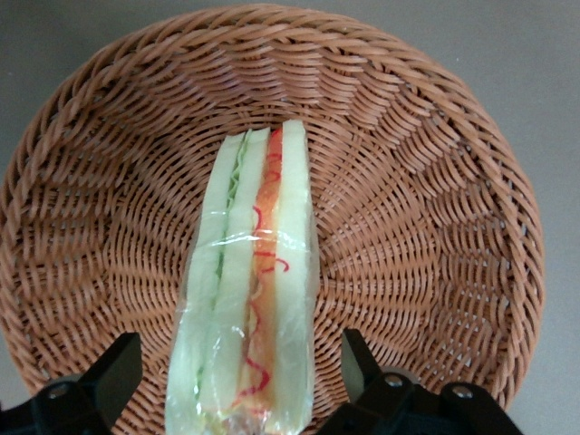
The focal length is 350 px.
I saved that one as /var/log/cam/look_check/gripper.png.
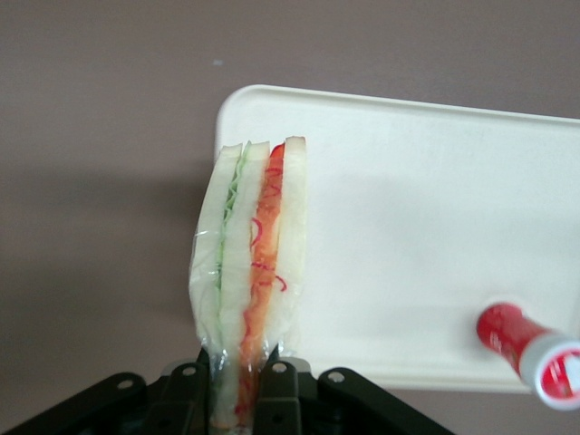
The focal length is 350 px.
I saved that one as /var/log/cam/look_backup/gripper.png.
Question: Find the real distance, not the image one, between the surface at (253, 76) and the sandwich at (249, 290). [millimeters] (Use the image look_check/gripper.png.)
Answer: Around 116 mm

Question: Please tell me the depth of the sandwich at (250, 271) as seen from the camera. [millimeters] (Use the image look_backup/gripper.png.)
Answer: Around 132 mm

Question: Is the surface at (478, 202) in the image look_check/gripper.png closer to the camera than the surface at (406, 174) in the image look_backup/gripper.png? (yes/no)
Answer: Yes

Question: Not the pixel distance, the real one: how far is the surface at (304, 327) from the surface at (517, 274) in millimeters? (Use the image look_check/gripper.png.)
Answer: Around 117 mm

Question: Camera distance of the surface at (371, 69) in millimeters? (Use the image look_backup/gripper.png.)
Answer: Around 297 mm

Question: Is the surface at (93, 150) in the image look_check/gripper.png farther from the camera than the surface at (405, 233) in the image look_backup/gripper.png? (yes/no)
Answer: No

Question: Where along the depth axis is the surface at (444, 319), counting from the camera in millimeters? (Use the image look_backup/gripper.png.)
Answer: Around 338 mm

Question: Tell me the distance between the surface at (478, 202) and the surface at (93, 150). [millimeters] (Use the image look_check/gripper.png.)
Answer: Around 210 mm

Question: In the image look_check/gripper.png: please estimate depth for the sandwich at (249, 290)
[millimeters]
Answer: Around 136 mm

